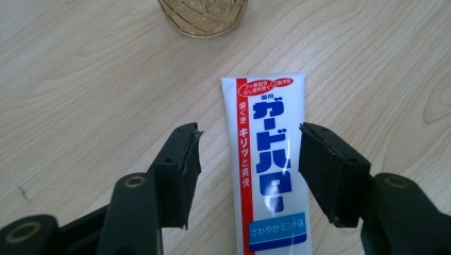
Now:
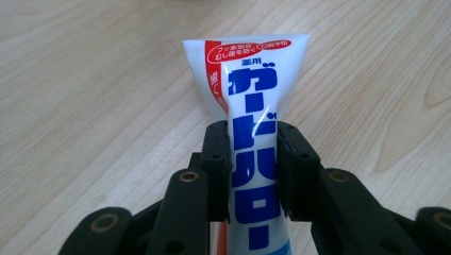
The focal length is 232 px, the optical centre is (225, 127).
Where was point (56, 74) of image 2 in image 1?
[102, 100]
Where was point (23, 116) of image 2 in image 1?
[75, 134]
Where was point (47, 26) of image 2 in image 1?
[97, 63]
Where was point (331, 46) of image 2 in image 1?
[331, 71]
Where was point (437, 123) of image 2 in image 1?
[438, 138]
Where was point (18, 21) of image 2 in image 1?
[76, 61]
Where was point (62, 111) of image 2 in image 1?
[104, 129]
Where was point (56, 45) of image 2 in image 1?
[103, 77]
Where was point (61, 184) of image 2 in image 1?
[100, 190]
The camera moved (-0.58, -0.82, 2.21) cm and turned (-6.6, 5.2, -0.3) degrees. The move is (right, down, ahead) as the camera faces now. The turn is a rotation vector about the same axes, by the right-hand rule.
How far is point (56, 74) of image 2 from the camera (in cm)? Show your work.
Match in image 1: (102, 100)
Lens distortion: small
Corrected for the turn = (102, 100) rotated by (6.6, -5.2, 0.3) degrees = (71, 69)
Disparity in x = 71 - 56 = 15 px
Pixels from centre = 71 - 225 = -154 px
Depth = (focal length * move right - pixels from centre * move ahead) / disparity = (232 * (-0.58) - (-154) * 2.21) / 15 = (-134.56 - (-340.34)) / 15 = 205.78 / 15 = 13.7 cm
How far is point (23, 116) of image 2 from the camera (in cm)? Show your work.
Match in image 1: (75, 134)
Lens distortion: small
Corrected for the turn = (75, 134) rotated by (6.6, -5.2, 0.3) degrees = (43, 106)
Disparity in x = 43 - 23 = 20 px
Pixels from centre = 43 - 225 = -182 px
Depth = (focal length * move right - pixels from centre * move ahead) / disparity = (232 * (-0.58) - (-182) * 2.21) / 20 = (-134.56 - (-402.22)) / 20 = 267.66 / 20 = 13.4 cm
